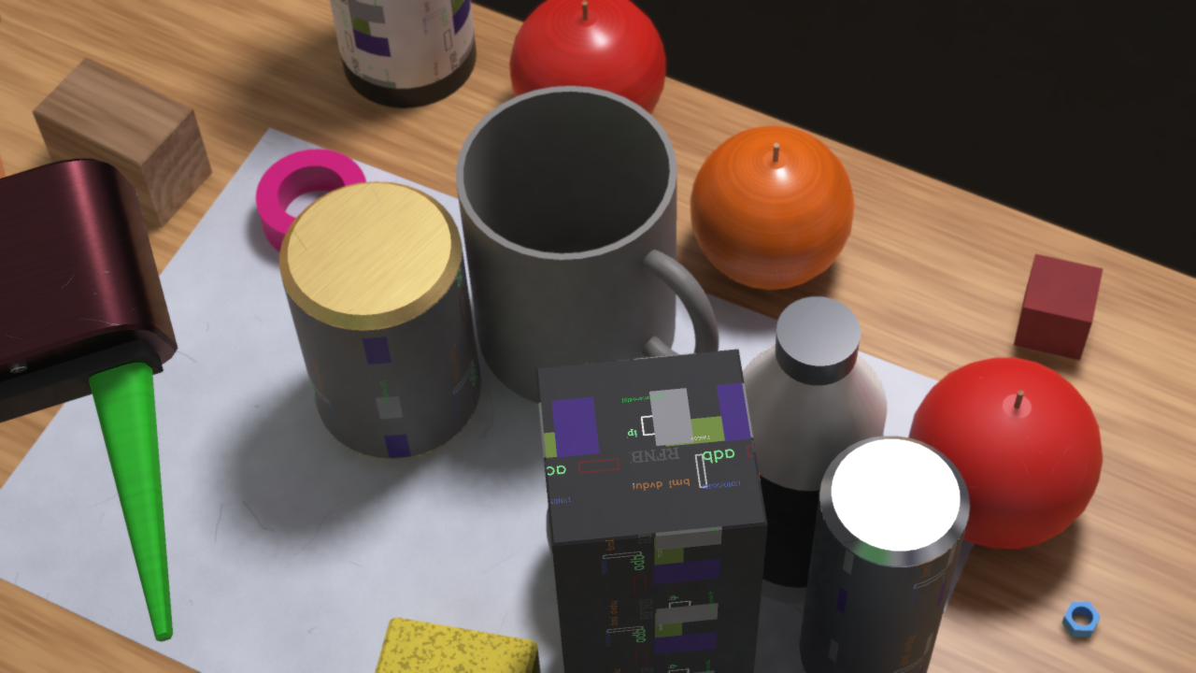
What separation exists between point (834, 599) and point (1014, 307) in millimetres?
233

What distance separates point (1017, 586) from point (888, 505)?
6.12 inches

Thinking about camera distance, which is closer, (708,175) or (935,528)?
(935,528)

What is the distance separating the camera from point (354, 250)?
0.795m

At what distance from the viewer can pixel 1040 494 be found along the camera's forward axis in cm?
78.3

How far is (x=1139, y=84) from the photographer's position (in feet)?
3.941

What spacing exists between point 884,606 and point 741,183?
0.228 m

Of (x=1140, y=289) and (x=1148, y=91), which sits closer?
(x=1140, y=289)

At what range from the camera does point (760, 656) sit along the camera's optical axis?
811mm

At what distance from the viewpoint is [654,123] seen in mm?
823

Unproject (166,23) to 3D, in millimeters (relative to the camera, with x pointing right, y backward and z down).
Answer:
(-222, -1017, -161)

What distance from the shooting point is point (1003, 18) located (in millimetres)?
1214

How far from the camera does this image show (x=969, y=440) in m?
0.787

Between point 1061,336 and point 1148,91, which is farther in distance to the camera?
point 1148,91

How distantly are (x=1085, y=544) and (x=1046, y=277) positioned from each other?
0.122 m

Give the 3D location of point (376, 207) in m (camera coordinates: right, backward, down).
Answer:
(-0.091, -0.807, -0.053)

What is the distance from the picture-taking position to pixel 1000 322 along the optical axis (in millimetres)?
900

